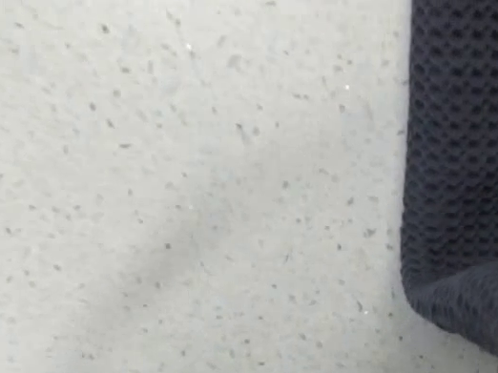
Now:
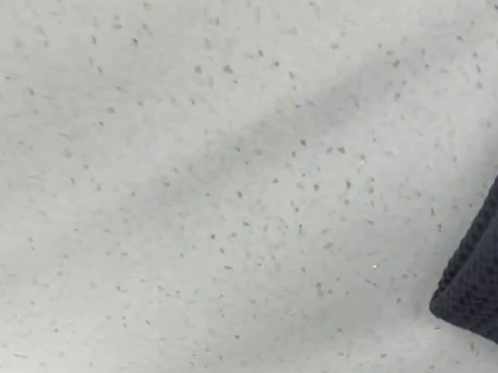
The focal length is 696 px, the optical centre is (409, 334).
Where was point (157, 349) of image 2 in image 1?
[82, 304]
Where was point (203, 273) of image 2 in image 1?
[101, 167]
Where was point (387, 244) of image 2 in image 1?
[304, 32]
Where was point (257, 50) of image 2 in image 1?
out of view
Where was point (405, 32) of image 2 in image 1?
out of view
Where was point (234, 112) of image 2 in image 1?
out of view
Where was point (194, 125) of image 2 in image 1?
out of view
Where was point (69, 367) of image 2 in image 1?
out of view
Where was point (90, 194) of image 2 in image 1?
out of view
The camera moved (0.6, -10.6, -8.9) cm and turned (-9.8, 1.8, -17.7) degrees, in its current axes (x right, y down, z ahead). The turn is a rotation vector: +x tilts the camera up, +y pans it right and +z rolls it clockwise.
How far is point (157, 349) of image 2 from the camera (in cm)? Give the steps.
In image 1: (82, 304)
Lens distortion: small
Without the rotation = (82, 304) rotated by (9.8, -1.8, 17.7) degrees = (88, 75)
Shift in y = 75 − 349 = -274 px
Pixels from centre = 75 − 334 = -259 px
Depth = (focal length × move down − pixels from centre × move ahead) / shift = (696 × (-10.6) − (-259) × (-8.9)) / (-274) = (-7377.6 − 2305.1) / (-274) = -9682.7 / (-274) = 35.3 cm
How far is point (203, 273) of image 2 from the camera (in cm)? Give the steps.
In image 1: (101, 167)
Lens distortion: small
Without the rotation = (101, 167) rotated by (9.8, -1.8, 17.7) degrees = (142, -67)
Shift in y = -67 − 273 = -340 px
Pixels from centre = -67 − 334 = -401 px
Depth = (focal length × move down − pixels from centre × move ahead) / shift = (696 × (-10.6) − (-401) × (-8.9)) / (-340) = (-7377.6 − 3568.9) / (-340) = -10946.5 / (-340) = 32.2 cm
